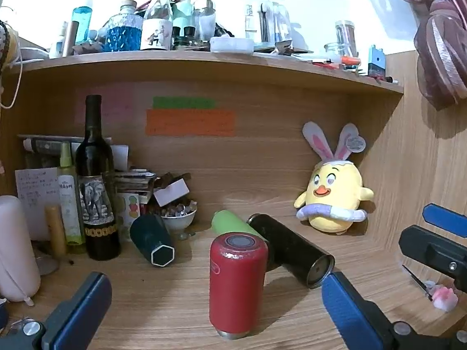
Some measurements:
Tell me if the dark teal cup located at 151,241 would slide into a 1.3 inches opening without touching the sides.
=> No.
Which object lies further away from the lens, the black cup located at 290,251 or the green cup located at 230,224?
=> The green cup.
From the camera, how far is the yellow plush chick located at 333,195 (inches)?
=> 21 inches.
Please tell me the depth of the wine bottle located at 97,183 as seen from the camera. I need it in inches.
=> 15 inches.
